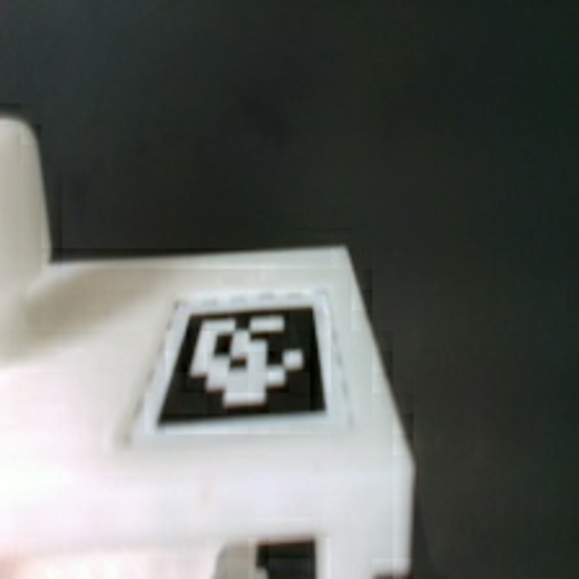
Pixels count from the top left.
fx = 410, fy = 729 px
How far off is pixel 55,189 from pixel 531,432, in cm? -> 18.0
Depth-wise, pixel 218,171 or pixel 528,474: which comes first? -> pixel 218,171
checking depth order, pixel 14,86 or pixel 531,432 nearer the camera? -> pixel 14,86
Measure pixel 528,474 to pixel 218,171, straight line. (Unit: cm) -> 13.7
